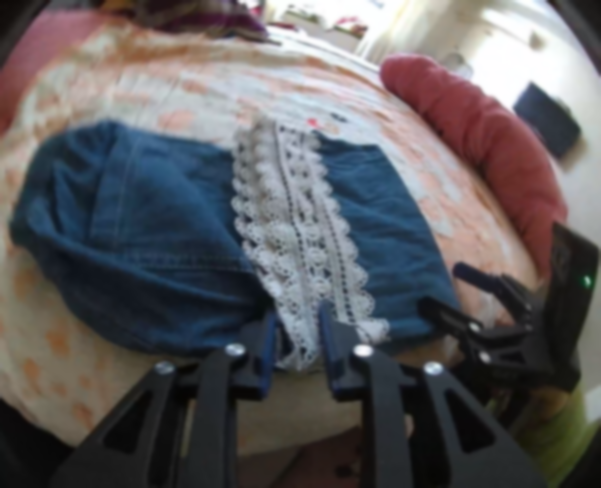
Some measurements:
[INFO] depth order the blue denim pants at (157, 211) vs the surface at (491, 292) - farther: the surface at (491, 292)
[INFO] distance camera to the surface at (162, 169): 4.7 inches
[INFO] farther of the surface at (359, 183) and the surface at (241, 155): the surface at (359, 183)
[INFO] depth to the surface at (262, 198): 5.8 inches
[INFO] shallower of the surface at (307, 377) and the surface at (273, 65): the surface at (307, 377)
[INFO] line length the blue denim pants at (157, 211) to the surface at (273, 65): 20.6 inches
